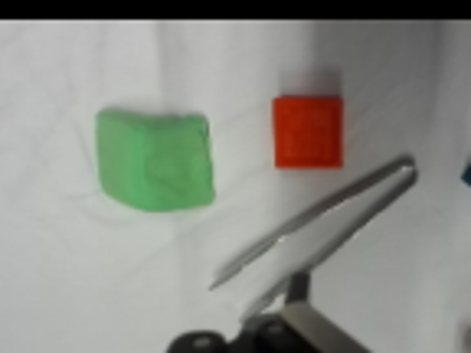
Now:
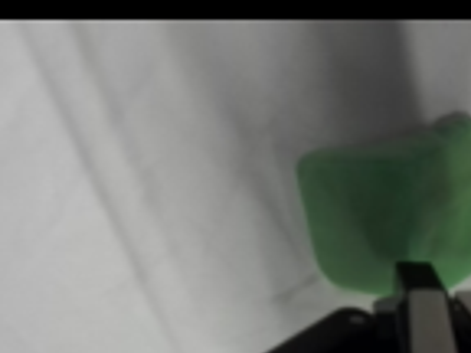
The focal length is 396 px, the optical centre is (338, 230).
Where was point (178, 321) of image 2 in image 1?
[3, 196]
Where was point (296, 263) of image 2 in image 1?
[89, 177]
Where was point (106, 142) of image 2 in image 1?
out of view
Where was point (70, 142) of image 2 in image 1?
out of view
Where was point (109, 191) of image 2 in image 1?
out of view
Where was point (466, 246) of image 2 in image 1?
[179, 189]
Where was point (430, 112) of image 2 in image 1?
[181, 109]
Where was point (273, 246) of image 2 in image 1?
[75, 163]
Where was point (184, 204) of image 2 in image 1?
[21, 120]
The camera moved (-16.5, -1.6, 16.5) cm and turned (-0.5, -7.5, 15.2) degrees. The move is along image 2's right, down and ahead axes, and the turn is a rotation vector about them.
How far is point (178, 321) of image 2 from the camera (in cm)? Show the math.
Same point in image 1: (3, 196)
Lens distortion: small
With the camera's turn undone = (3, 196) rotated by (0.5, 7.5, -15.2) degrees = (85, 270)
Parallax in x = 85 - 178 = -93 px
Pixels from centre = 85 - 338 = -253 px
Depth = (focal length * move right - pixels from centre * move ahead) / parallax = (396 * (-16.5) - (-253) * 16.5) / (-93) = (-6534 - (-4174.5)) / (-93) = -2359.5 / (-93) = 25.4 cm
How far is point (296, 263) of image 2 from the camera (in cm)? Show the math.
Same point in image 1: (89, 177)
Lens distortion: small
With the camera's turn undone = (89, 177) rotated by (0.5, 7.5, -15.2) degrees = (151, 233)
Parallax in x = 151 - 296 = -145 px
Pixels from centre = 151 - 338 = -187 px
Depth = (focal length * move right - pixels from centre * move ahead) / parallax = (396 * (-16.5) - (-187) * 16.5) / (-145) = (-6534 - (-3085.5)) / (-145) = -3448.5 / (-145) = 23.8 cm
